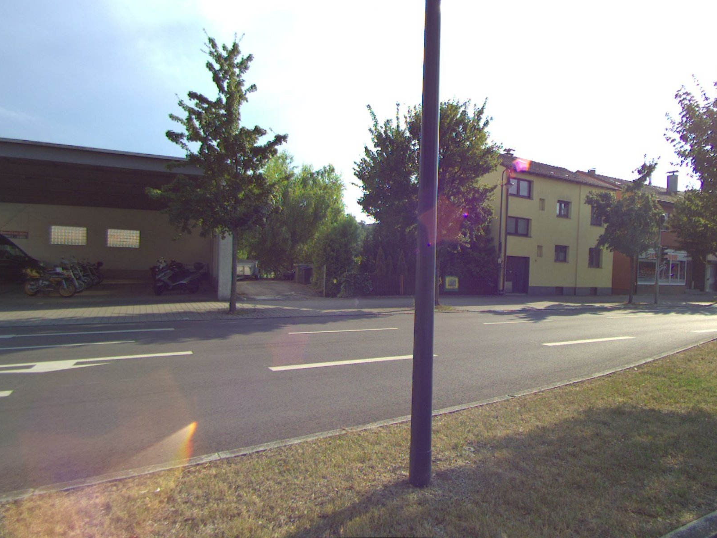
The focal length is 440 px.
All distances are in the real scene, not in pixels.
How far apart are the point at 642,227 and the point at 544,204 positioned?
18.0 feet

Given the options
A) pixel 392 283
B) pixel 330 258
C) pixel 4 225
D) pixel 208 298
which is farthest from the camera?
pixel 4 225

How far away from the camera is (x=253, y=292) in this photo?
61.4ft

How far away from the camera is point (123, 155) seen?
1624 cm

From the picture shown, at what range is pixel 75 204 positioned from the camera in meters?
32.4

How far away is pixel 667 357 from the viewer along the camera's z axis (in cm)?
690

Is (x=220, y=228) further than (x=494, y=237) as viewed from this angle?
No

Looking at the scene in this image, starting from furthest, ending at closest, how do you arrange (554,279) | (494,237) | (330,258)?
(554,279), (494,237), (330,258)

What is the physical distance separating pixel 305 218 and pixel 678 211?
24.9 m

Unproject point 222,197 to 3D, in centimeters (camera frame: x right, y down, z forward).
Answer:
(-433, -217, 1443)

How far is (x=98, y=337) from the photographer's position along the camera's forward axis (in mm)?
9091

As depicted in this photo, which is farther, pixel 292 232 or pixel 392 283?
pixel 292 232

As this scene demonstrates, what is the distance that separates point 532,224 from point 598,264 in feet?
23.1

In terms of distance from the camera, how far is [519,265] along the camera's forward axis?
26068 mm

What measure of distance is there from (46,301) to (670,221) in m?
34.5

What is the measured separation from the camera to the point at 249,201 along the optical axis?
14364mm

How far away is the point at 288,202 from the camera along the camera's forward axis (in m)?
27.4

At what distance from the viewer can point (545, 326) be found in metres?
11.9

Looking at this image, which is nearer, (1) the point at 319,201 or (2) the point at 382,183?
(2) the point at 382,183

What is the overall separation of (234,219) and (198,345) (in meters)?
6.85

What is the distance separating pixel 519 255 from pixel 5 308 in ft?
77.3

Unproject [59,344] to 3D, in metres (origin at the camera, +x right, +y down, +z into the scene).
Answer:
(-5.36, 1.30, 8.30)

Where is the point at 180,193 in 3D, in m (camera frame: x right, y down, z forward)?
(-5.43, -2.20, 13.92)
